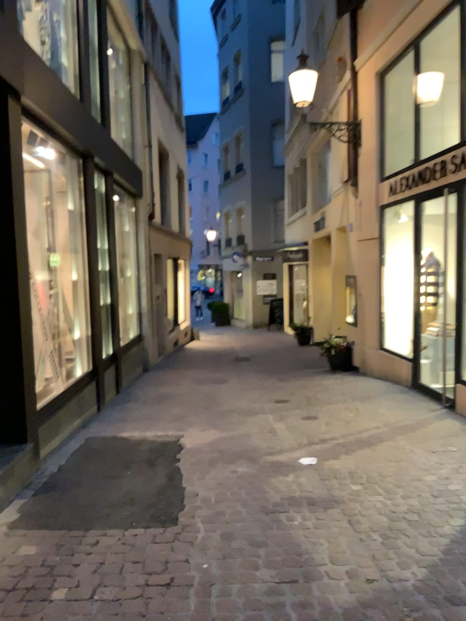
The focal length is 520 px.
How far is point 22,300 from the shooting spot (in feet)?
12.7

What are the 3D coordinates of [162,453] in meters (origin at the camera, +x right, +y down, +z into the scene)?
(-0.59, 1.27, 4.43)

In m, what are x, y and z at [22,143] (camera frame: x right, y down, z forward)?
(-1.55, -1.18, 3.85)

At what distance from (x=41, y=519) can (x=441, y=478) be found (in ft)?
9.07

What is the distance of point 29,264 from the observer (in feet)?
13.0

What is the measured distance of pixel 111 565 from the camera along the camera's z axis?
8.66 ft

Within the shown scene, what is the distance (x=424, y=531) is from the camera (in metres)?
2.97

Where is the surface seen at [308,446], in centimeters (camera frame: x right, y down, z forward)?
(67, 126, 461)

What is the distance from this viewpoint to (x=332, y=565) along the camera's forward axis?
8.63 feet

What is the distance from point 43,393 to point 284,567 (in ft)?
8.88

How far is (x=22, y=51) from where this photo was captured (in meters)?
3.65

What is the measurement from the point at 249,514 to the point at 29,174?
2.98 meters

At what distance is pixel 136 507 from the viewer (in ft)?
11.1

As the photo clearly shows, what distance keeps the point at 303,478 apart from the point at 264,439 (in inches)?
39.5

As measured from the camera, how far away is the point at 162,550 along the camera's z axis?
2785 mm

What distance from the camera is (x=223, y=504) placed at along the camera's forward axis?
3.37 m
